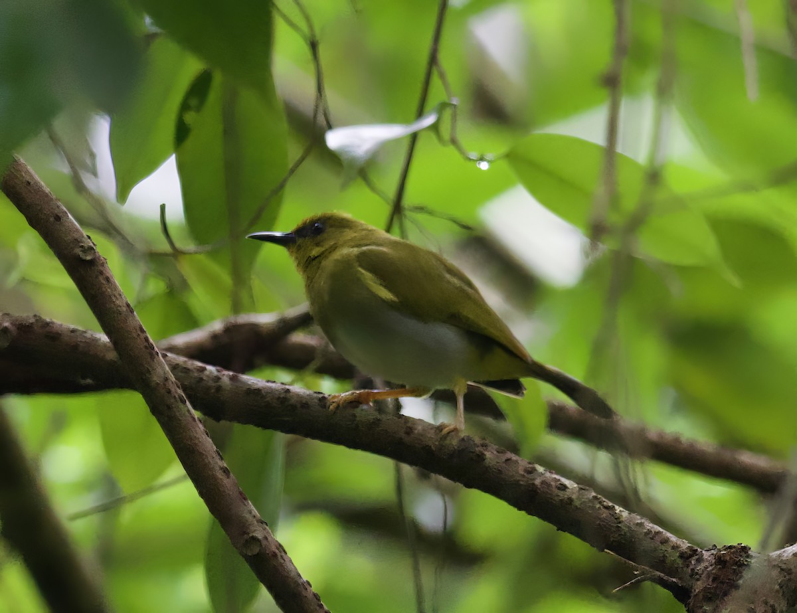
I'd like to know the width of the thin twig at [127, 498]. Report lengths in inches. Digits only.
0.1

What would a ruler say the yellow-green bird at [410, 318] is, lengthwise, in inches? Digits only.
4.6

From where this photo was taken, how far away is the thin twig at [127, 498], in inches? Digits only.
13.0

